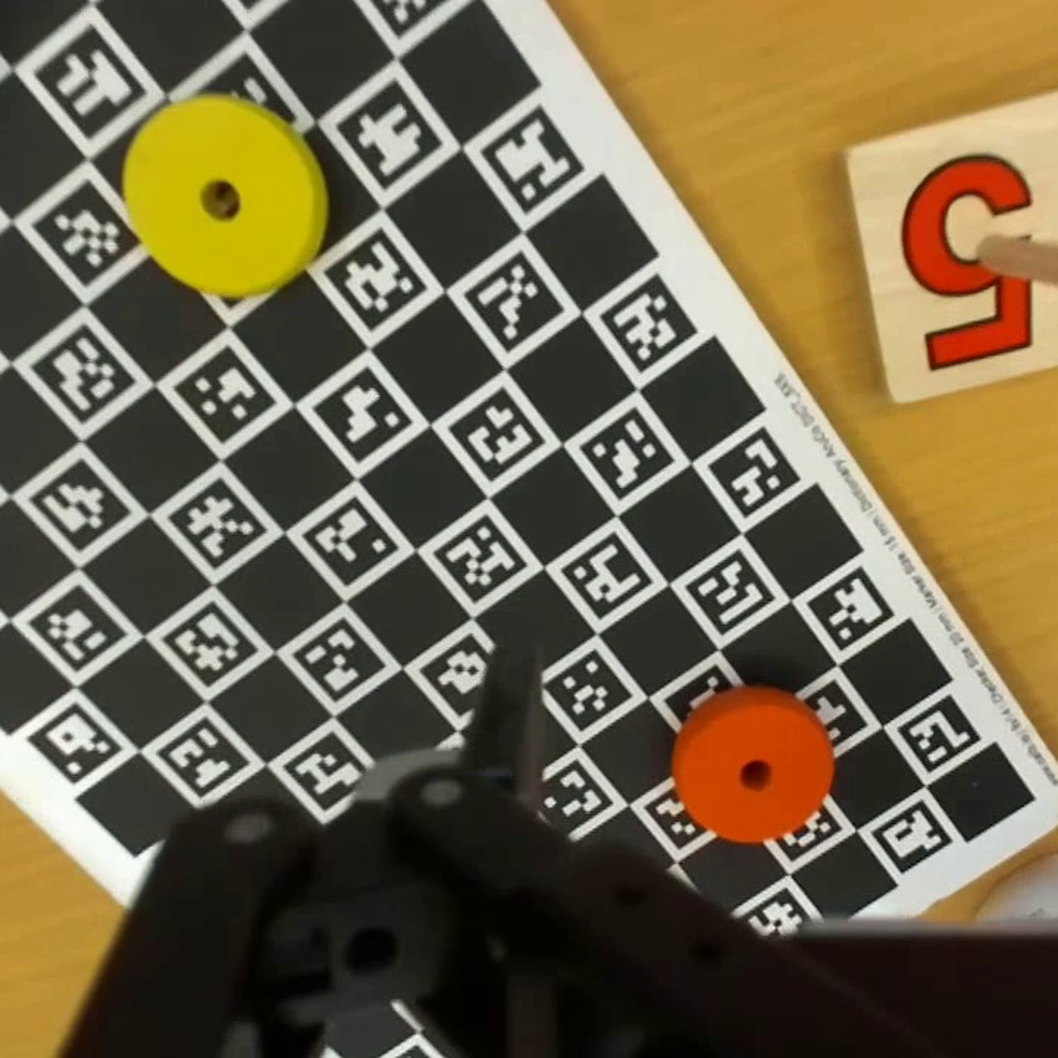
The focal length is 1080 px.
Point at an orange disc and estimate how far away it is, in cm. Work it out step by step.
Location: (754, 741)
Edge pixels: (674, 783), (831, 744)
Size in the image = sqrt((831 - 674)**2 + (783 - 744)**2) = 162 px
Actual size ~ 3.7 cm
Distance from the camera = focal length * actual size / size in the image = 1080 * 3.7 / 162 = 24.7 cm
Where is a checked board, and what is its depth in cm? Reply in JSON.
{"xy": [376, 484], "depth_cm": 23.1}
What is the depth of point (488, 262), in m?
0.22
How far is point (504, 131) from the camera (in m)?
0.21
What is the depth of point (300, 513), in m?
0.23
